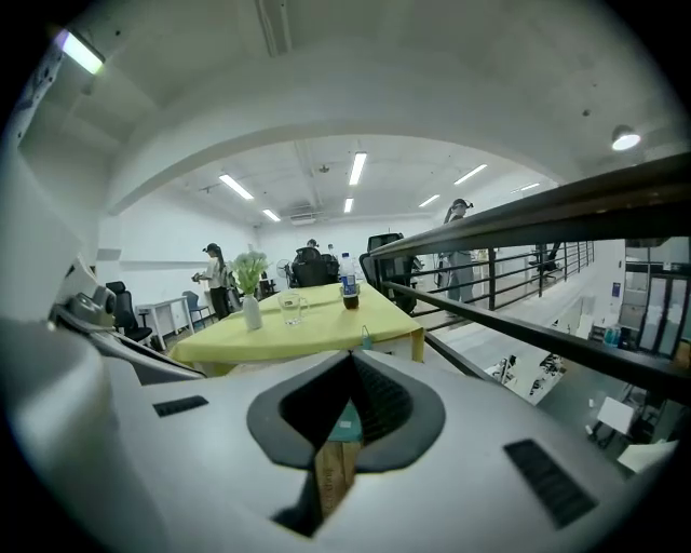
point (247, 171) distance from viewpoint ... 118 in
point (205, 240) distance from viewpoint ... 134 in
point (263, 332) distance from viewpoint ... 19 in
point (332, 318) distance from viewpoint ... 22 in
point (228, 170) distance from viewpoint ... 106 in
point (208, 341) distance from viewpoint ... 16 in
